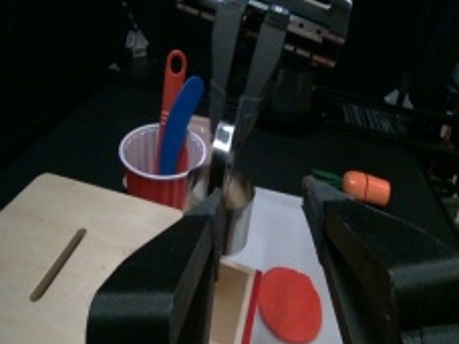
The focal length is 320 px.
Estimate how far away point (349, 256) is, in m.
0.10
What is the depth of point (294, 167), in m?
0.59
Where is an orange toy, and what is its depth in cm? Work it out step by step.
Pixel: (363, 186)
Edge pixels: (343, 181), (390, 194)
Apparent size = √((390 − 343)² + (194 − 181)²) = 49 px
Physical size ≈ 7.9 cm
Depth = focal length × physical size ÷ apparent size = 320 × 7.9 ÷ 49 = 51.6 cm
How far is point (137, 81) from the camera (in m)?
0.73
